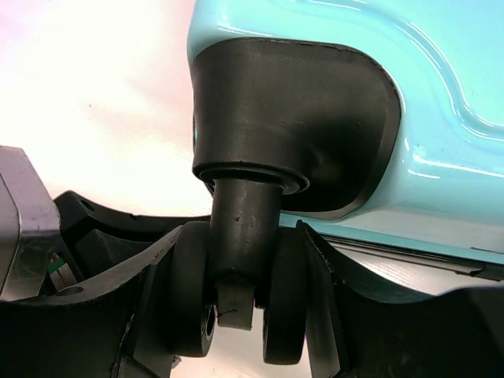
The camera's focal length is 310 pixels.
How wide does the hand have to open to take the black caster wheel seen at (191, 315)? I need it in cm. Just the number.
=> 1.4
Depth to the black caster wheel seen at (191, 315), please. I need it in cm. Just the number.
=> 10.4
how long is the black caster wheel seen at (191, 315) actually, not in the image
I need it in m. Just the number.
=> 0.048
